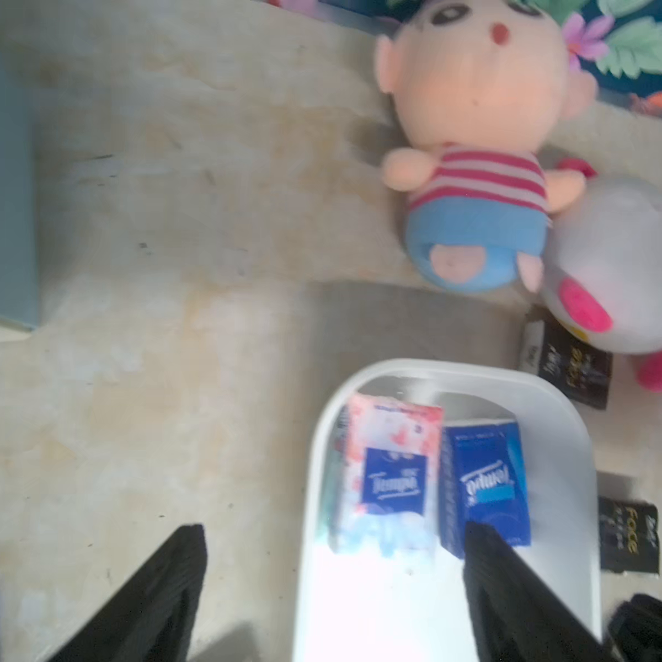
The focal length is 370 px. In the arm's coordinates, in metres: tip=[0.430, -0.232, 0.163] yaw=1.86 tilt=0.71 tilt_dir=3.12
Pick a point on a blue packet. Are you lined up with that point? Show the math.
Blue packet: at (481, 456)
Where the gripper would land, going straight down: (284, 467)
Error right in the image ≈ 0.111 m
Error up in the image ≈ 0.008 m
Image right, in the arm's axes = (cos(yaw), sin(yaw)) = (cos(1.86), sin(1.86)) = (-0.285, 0.958)
Image up, in the arm's axes = (-sin(yaw), cos(yaw)) = (-0.958, -0.285)
Move = error right × image right + error up × image up = 0.111 × (-0.285, 0.958) + 0.008 × (-0.958, -0.285) = (-0.039, 0.104) m
Goal = tip + move = (0.430, -0.232) + (-0.039, 0.104) = (0.391, -0.128) m
Length of the move = √((-0.039)² + 0.104²) = 0.111 m
Lined up (within 0.02 m)? 0.111 ≥ 0.02, so no
